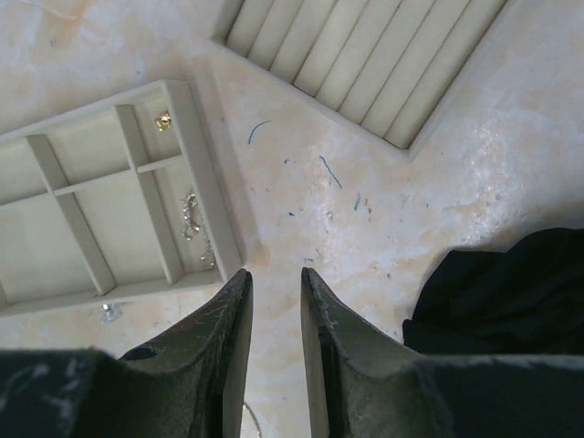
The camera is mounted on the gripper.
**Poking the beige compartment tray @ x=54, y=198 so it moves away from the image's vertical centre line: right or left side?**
right

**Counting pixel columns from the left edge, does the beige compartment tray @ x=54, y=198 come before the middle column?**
yes

